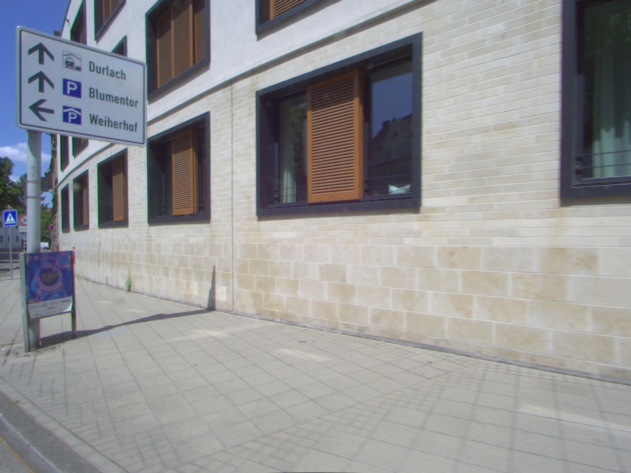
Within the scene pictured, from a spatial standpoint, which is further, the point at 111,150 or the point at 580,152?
the point at 111,150

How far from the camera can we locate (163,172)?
32.5 ft

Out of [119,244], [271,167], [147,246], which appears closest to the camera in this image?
[271,167]

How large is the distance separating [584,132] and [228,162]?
5502 millimetres

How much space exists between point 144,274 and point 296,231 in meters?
5.81

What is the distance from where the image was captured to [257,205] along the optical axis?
6.74 m

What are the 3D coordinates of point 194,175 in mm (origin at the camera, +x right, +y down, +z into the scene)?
(-2678, -1304, 8571)

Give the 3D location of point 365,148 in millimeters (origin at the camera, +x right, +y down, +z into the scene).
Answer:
(736, -1247, 5704)

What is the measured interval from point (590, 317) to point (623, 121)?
2.04 m

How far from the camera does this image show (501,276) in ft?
14.0

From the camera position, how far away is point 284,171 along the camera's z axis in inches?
280

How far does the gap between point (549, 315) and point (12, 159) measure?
189ft

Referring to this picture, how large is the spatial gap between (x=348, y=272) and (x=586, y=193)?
290 centimetres

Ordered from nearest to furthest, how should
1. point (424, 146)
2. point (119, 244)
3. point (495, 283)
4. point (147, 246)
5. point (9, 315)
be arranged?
point (495, 283) → point (424, 146) → point (9, 315) → point (147, 246) → point (119, 244)

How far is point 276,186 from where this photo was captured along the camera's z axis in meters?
6.87

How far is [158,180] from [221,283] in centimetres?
392

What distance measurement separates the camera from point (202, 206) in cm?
867

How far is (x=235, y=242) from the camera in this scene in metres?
7.16

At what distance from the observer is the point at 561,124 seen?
3924 millimetres

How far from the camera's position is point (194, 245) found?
27.0 ft

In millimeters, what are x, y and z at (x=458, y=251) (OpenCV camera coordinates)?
(1673, 168, 4541)

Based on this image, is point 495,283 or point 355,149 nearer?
point 495,283

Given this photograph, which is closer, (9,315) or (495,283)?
(495,283)
